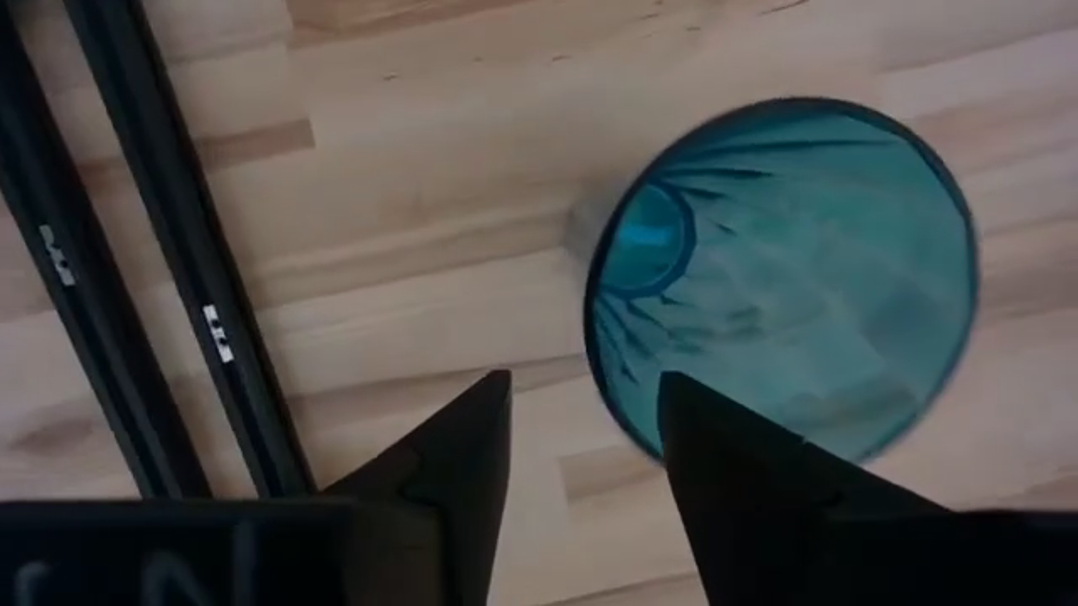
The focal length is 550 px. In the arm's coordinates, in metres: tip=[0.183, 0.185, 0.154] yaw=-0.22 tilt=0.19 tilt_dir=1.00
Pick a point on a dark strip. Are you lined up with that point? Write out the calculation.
Dark strip: pixel (118, 42)
Where the gripper would land: (542, 290)
Gap right in the picture ≈ -0.176 m
Gap up in the picture ≈ 0.110 m
Picture right, in the arm's axes = (cos(yaw), sin(yaw)) = (cos(-0.22), sin(-0.22)) = (0.976, -0.218)
Picture up, in the arm's axes = (-sin(yaw), cos(yaw)) = (0.218, 0.976)
Move = gap right · picture right + gap up · picture up = -0.176 · (0.976, -0.218) + 0.110 · (0.218, 0.976) = (-0.148, 0.146) m
Target = tip + move = (0.183, 0.185) + (-0.148, 0.146) = (0.035, 0.331) m
Distance to move = √((-0.148)² + 0.146²) = 0.208 m
Lined up (within 0.02 m)? 0.208 ≥ 0.02, so no
